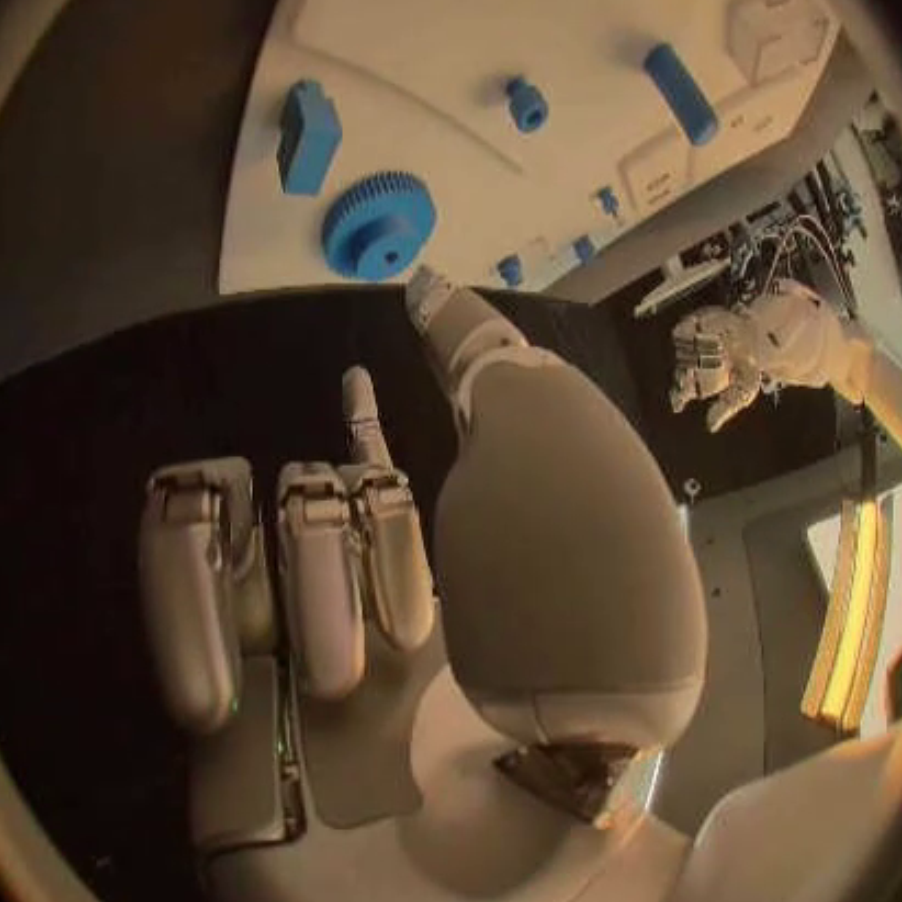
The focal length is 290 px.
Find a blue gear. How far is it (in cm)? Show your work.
Position in the image: (380, 224)
Edge pixels: (335, 269), (422, 183)
Size in pixels = √((422 - 335)² + (269 - 183)²) = 122 px
Actual size ≈ 5.7 cm
Depth = focal length · actual size / size in pixels = 290 · 5.7 / 122 = 13.5 cm
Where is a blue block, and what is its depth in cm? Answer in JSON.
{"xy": [310, 126], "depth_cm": 5.8}
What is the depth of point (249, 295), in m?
0.144
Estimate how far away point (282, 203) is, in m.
0.098
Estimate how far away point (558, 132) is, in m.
0.112
